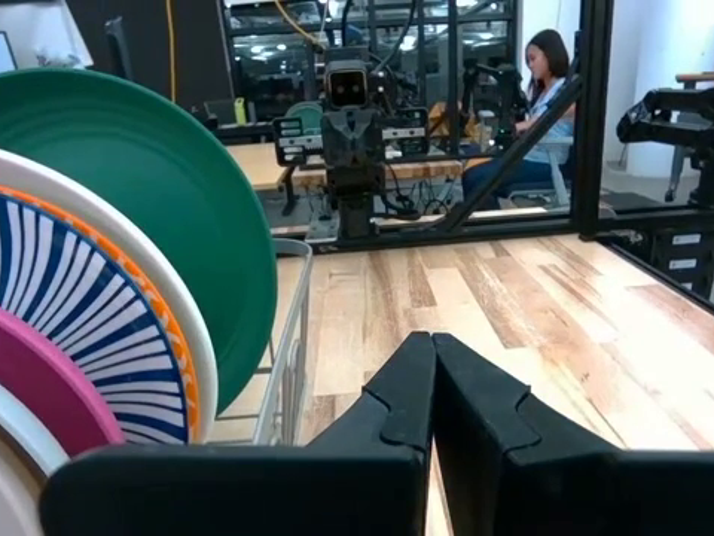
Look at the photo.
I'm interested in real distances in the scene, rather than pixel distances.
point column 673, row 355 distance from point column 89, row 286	542 mm.
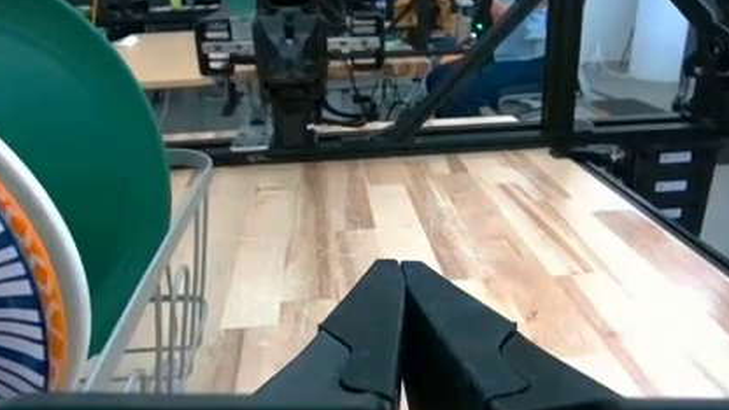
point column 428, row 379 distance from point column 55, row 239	277 mm.
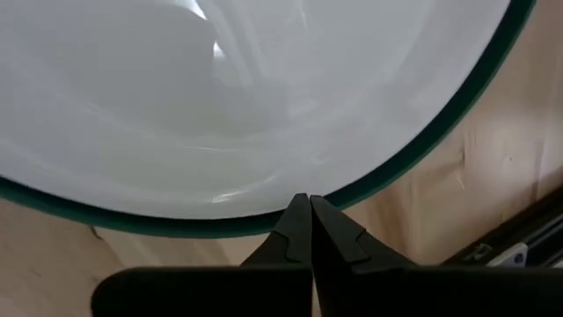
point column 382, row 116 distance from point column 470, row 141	83 mm.
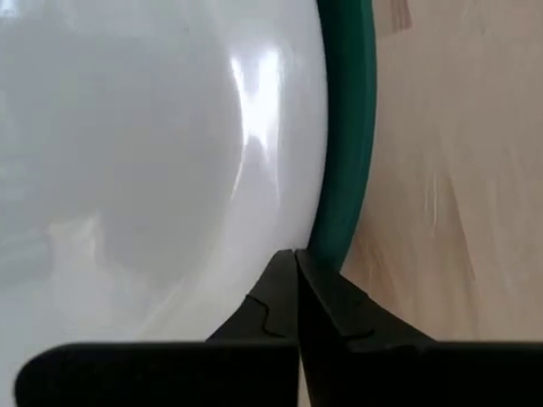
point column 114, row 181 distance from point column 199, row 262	38 mm.
